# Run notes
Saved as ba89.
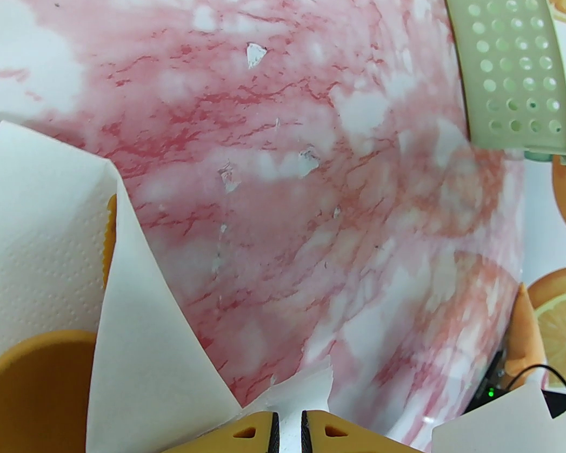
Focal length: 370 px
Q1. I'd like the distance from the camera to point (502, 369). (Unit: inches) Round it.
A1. 17

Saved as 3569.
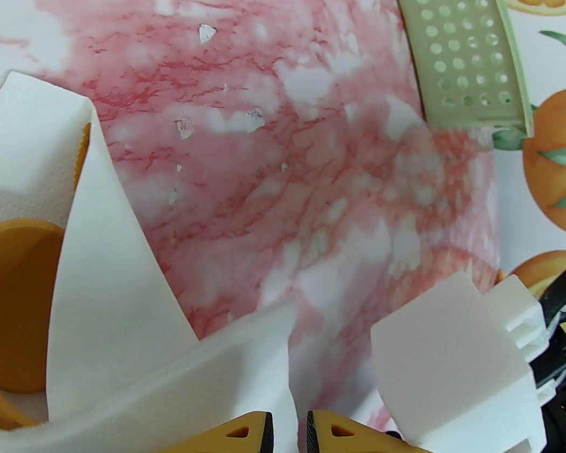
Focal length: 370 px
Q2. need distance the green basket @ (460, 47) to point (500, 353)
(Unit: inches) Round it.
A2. 9

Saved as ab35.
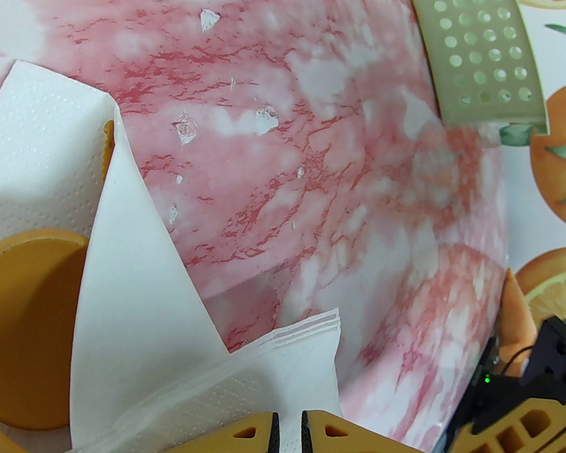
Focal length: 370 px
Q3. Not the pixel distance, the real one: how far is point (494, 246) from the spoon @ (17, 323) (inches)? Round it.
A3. 19

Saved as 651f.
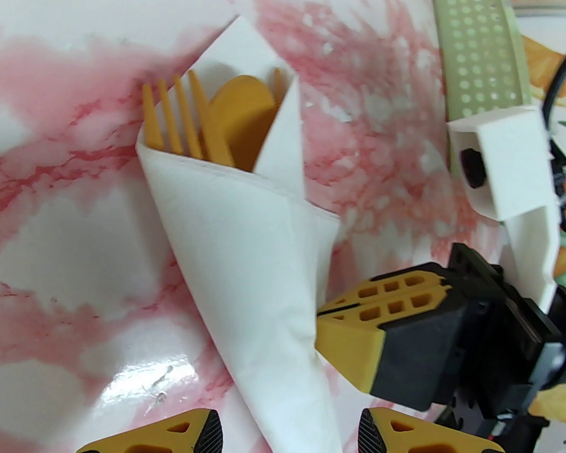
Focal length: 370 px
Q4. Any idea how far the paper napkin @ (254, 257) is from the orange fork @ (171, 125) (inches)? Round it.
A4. 2

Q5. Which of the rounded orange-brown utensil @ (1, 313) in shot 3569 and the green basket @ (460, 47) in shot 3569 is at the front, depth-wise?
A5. rounded orange-brown utensil

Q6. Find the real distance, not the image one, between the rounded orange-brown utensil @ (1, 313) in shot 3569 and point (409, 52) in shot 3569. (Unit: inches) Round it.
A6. 12

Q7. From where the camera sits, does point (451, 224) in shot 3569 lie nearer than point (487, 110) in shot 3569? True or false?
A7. False.

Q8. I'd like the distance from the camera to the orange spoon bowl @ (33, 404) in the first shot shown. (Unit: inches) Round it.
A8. 2

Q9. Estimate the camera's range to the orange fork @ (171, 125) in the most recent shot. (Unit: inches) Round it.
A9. 4

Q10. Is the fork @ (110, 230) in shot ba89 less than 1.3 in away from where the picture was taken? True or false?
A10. False.

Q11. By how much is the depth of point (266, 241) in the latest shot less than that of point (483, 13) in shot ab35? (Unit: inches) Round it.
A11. 3

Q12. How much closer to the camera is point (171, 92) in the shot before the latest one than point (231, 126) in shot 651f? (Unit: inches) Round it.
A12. 1

